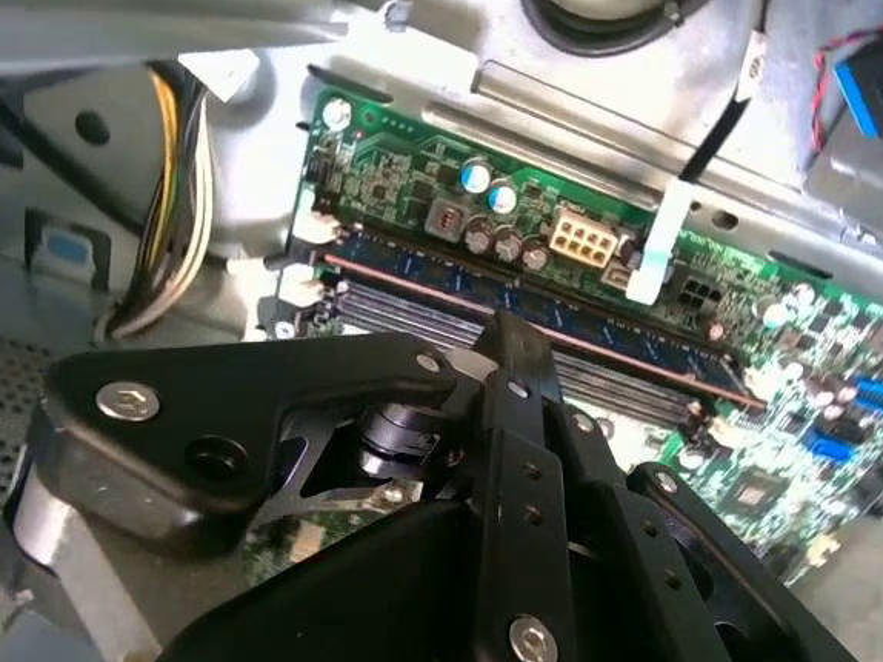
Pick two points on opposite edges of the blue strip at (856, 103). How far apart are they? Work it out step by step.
Actual size ≈ 2.1 cm
Edges: (838, 64), (872, 138)
Size in pixels = √((872 - 838)² + (138 - 64)²) = 81 px
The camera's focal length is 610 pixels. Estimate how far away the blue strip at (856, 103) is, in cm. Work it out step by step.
Depth = focal length · actual size / size in pixels = 610 · 2.1 / 81 = 15.8 cm
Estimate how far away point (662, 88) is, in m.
0.185
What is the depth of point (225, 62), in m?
0.146
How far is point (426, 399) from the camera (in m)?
0.107
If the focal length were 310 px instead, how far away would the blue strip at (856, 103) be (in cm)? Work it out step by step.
Depth = focal length · actual size / size in pixels = 310 · 2.1 / 81 = 8.0 cm
